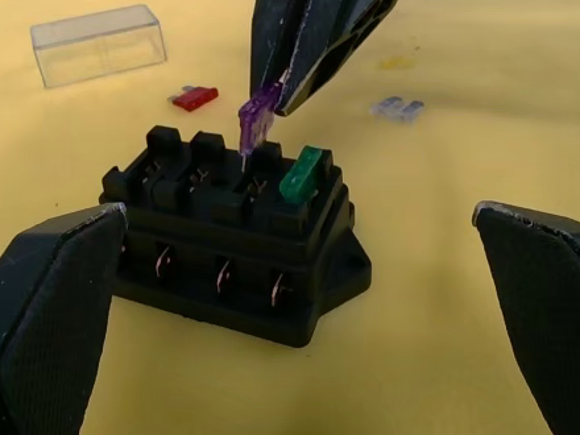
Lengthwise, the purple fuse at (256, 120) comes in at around 2 cm.
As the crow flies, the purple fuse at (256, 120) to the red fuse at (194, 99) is 12 cm.
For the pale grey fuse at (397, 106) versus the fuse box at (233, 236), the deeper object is the pale grey fuse.
